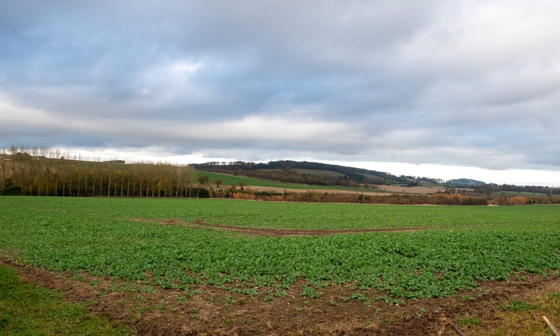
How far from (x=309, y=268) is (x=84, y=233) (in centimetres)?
1471

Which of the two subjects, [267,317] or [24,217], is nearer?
[267,317]

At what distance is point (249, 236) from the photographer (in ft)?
78.8

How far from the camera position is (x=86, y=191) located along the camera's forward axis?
81.2m

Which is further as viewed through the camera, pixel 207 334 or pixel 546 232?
pixel 546 232

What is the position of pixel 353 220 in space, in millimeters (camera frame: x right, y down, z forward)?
(7021, 5072, 37442)

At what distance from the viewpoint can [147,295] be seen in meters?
11.1

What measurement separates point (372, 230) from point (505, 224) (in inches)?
608

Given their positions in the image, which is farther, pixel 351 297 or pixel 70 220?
pixel 70 220

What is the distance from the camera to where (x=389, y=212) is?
158ft

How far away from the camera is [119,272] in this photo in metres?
13.4

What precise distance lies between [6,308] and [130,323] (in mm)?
3143

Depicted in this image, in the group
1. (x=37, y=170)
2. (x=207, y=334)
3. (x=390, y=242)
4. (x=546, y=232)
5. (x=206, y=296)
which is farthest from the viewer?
(x=37, y=170)

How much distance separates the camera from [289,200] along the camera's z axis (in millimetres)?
79087

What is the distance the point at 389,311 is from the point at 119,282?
26.5 feet

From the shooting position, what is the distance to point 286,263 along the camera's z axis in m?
14.8

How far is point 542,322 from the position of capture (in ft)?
28.6

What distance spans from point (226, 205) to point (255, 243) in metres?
38.0

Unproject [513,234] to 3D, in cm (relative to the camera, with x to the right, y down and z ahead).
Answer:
(1354, 393, 2260)

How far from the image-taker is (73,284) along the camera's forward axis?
40.1 ft

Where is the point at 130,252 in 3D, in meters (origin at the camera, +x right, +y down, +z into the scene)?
(-6.16, 3.57, 16.89)

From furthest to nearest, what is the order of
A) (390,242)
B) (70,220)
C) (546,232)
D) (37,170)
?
1. (37,170)
2. (70,220)
3. (546,232)
4. (390,242)

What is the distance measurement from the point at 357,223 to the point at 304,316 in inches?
1039
